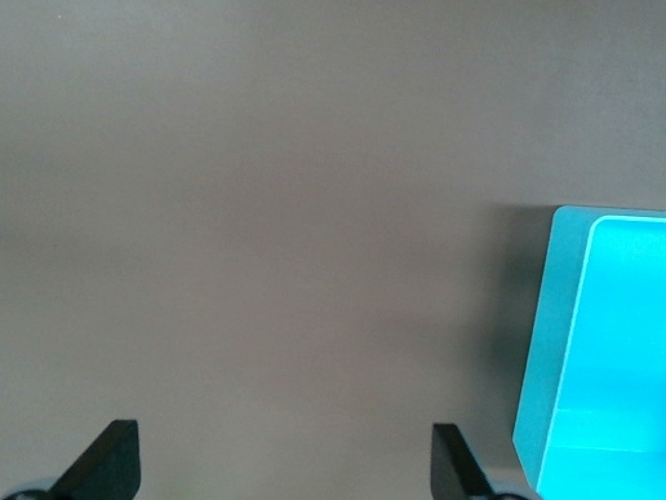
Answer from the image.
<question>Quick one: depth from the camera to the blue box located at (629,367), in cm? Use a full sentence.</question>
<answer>From the lens, the blue box located at (629,367) is about 59.0 centimeters away.</answer>
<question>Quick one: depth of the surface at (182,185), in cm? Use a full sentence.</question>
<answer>From the lens, the surface at (182,185) is about 53.8 centimeters away.</answer>
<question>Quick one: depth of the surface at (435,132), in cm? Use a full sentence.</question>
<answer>From the lens, the surface at (435,132) is about 52.0 centimeters away.</answer>
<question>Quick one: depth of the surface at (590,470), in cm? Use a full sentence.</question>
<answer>From the lens, the surface at (590,470) is about 58.3 centimeters away.</answer>
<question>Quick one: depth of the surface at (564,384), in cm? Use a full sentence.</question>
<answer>From the lens, the surface at (564,384) is about 59.8 centimeters away.</answer>
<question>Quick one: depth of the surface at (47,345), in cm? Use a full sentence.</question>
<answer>From the lens, the surface at (47,345) is about 59.3 centimeters away.</answer>
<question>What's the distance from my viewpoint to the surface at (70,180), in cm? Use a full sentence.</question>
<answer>The surface at (70,180) is at a depth of 53.7 centimeters.</answer>
